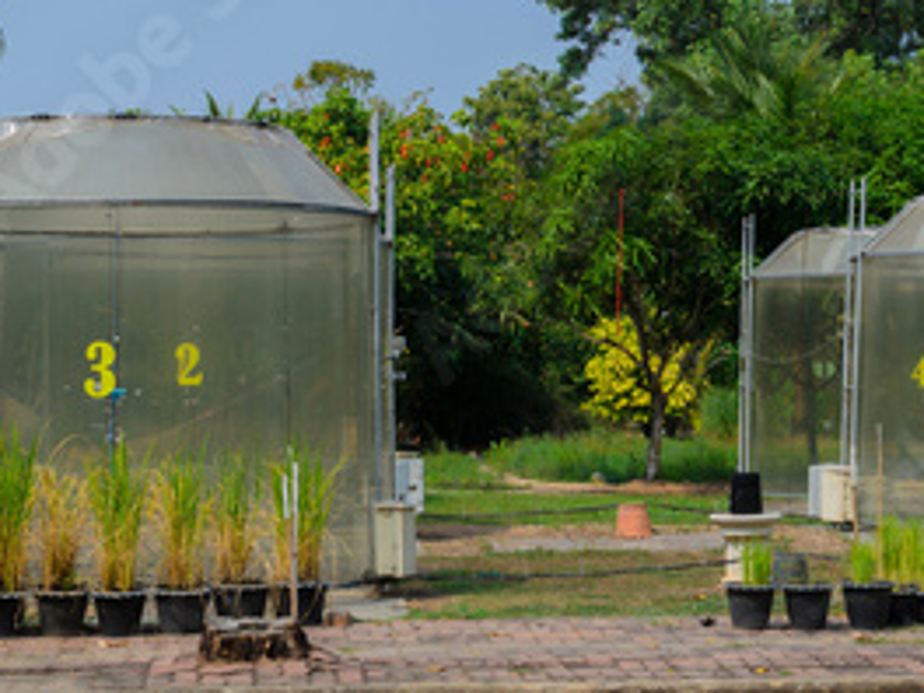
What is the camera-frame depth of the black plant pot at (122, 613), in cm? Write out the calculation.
Edges: (93, 598), (146, 598)
Physical size across the line of sight ≈ 28.3 cm
Apparent size = 146 - 93 = 53 px
Focal length ≈ 2100 px
Depth = focal length * physical size / apparent size = 2100 * 28.3 / 53 = 1121.3 cm
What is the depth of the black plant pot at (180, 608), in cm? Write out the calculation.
Edges: (154, 597), (207, 597)
Physical size across the line of sight ≈ 28.5 cm
Apparent size = 207 - 154 = 53 px
Depth = focal length * physical size / apparent size = 2100 * 28.5 / 53 = 1129.2 cm
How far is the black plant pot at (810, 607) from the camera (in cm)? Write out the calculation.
Edges: (782, 596), (832, 596)
Physical size across the line of sight ≈ 27.1 cm
Apparent size = 832 - 782 = 50 px
Depth = focal length * physical size / apparent size = 2100 * 27.1 / 50 = 1138.2 cm
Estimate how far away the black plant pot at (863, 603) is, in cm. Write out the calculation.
Edges: (841, 600), (892, 600)
Physical size across the line of sight ≈ 28.1 cm
Apparent size = 892 - 841 = 51 px
Depth = focal length * physical size / apparent size = 2100 * 28.1 / 51 = 1157.1 cm
